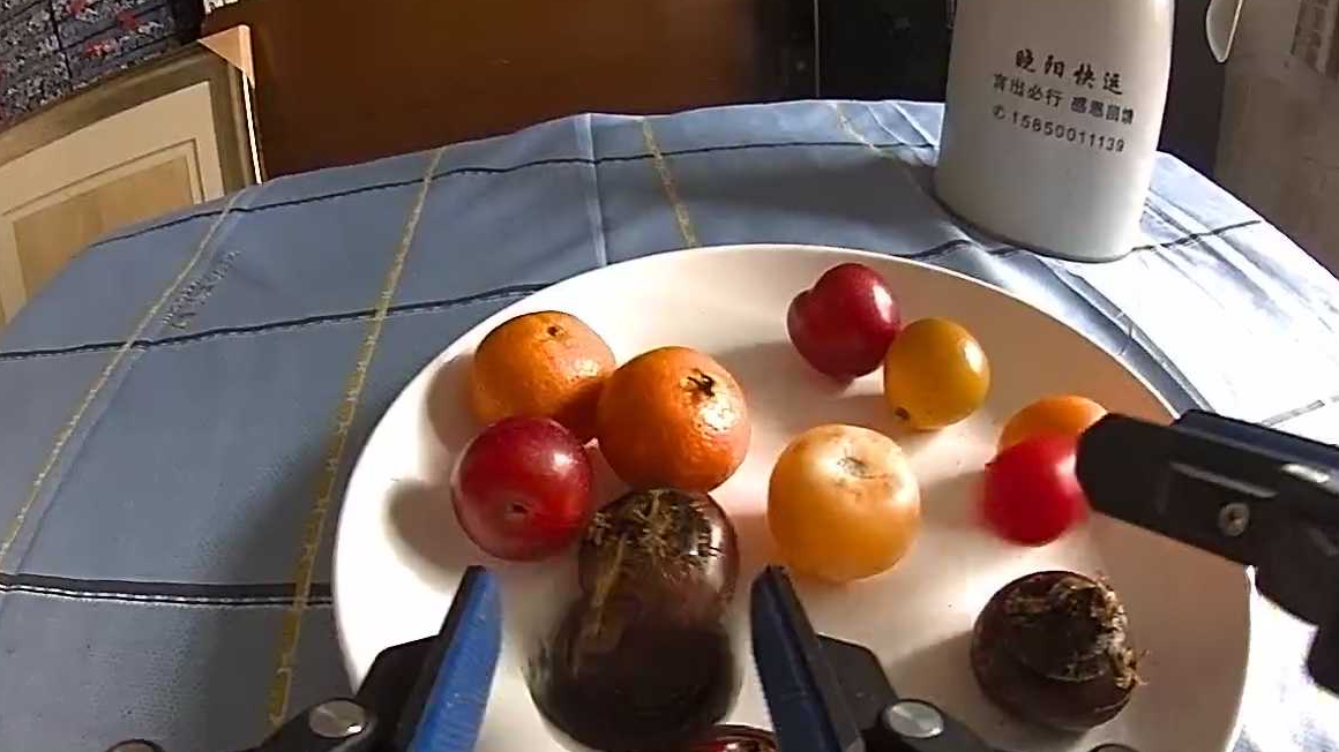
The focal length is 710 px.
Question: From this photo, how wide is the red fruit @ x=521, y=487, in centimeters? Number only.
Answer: 3.6

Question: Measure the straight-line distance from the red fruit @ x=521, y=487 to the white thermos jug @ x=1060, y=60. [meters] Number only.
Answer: 0.339

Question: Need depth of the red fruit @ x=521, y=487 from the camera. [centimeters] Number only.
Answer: 17.6

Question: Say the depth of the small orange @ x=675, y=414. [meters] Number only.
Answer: 0.186

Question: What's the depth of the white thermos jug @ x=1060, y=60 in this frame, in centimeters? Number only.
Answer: 28.3

